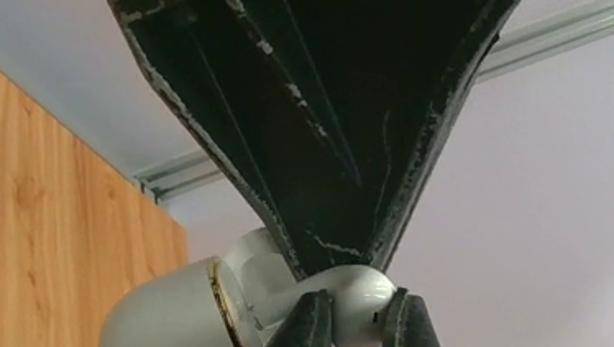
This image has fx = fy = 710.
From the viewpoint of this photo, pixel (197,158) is 871 millimetres away.
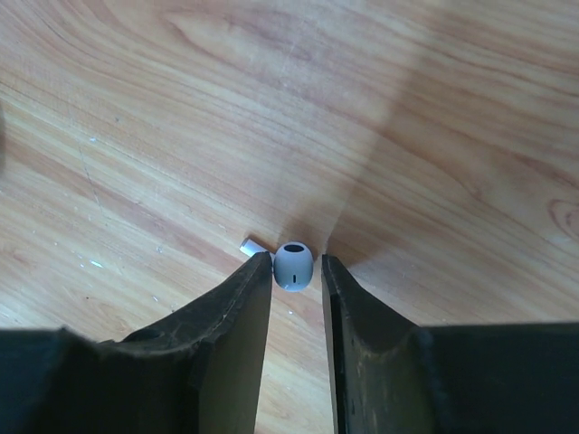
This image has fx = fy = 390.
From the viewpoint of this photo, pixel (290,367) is 202 millimetres away.
